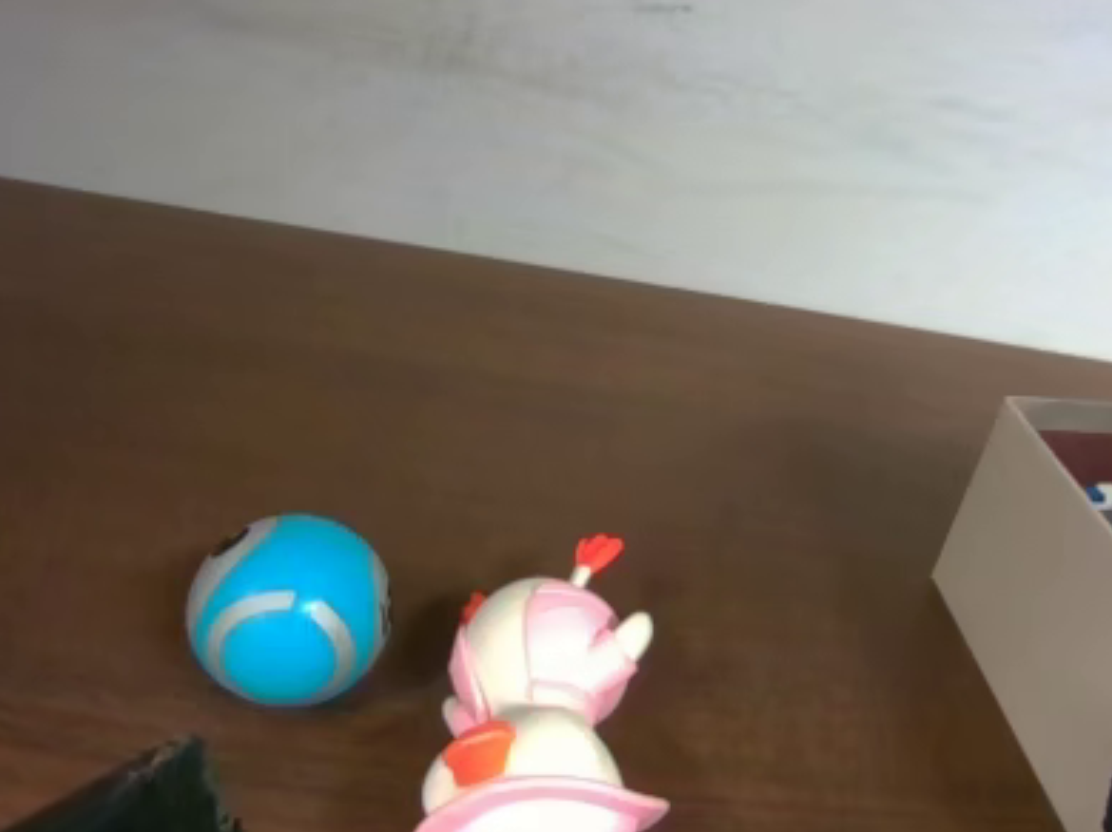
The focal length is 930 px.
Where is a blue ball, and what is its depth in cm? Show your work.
Position in the image: (292, 591)
Endpoints: (186, 611), (386, 611)
Span in pixels = 386 − 186 = 200 px
Physical span ≈ 5.5 cm
Depth = focal length × physical span ÷ span in pixels = 930 × 5.5 ÷ 200 = 25.6 cm
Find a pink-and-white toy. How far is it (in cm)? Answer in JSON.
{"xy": [534, 822], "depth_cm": 22.7}
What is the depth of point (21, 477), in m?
0.367
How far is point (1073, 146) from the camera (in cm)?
56.7
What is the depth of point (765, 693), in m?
0.334
